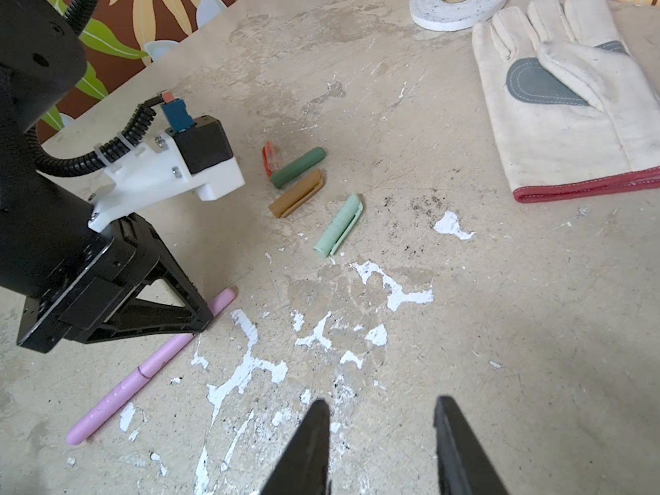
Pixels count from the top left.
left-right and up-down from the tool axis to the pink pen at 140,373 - Left 17.7 centimeters / down 12.1 centimeters.
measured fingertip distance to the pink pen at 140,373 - 24.5 centimeters.
